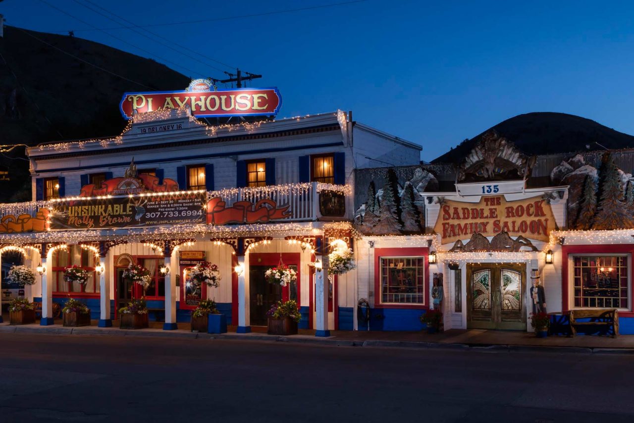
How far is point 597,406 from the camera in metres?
10.1

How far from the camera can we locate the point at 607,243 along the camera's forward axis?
19.1 m

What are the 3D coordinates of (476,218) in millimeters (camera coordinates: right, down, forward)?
(4660, 195, 20828)

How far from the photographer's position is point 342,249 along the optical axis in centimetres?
2212

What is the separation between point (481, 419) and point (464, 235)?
12.0 m

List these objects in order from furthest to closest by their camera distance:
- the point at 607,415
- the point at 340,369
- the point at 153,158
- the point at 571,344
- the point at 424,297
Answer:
the point at 153,158, the point at 424,297, the point at 571,344, the point at 340,369, the point at 607,415

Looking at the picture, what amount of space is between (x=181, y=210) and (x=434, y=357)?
426 inches

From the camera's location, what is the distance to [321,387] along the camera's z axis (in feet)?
40.3

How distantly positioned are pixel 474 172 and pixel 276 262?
7619 mm

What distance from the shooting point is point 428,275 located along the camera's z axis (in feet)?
71.7

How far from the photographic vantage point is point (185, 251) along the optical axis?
1048 inches

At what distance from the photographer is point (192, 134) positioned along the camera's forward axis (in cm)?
2589

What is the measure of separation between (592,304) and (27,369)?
14448 mm

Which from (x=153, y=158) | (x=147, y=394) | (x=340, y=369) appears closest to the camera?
(x=147, y=394)

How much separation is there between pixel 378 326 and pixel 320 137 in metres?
6.42

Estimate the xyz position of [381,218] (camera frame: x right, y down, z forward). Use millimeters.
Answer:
(2011, 223, 22219)

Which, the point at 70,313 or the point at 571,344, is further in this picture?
the point at 70,313

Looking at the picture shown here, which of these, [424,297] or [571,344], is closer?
[571,344]

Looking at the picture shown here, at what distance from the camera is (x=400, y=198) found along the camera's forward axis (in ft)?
72.6

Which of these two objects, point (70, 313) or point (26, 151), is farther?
point (26, 151)

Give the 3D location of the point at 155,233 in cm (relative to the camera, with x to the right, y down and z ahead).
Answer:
(-556, 76, 2464)

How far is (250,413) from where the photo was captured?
403 inches

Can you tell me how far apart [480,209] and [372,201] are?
3.46 m
